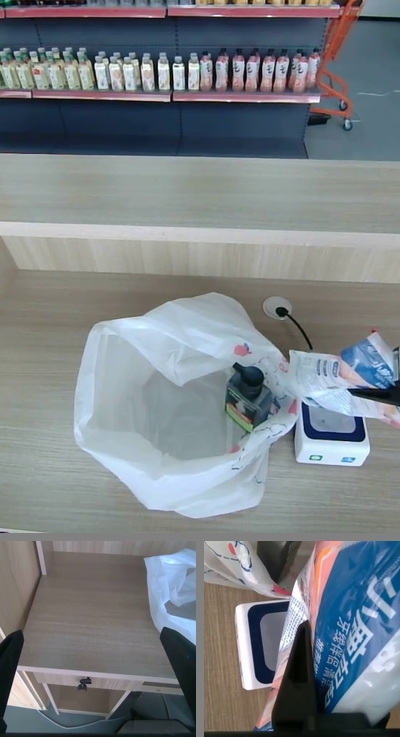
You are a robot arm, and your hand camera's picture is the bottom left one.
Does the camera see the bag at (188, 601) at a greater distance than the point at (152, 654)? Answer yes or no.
Yes.
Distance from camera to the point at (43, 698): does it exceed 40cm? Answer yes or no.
Yes.
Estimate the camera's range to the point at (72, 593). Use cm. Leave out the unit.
53.0
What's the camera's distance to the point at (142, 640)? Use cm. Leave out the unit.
46.2
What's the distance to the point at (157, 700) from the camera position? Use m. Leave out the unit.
1.106
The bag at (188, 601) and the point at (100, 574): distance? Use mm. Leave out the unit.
270
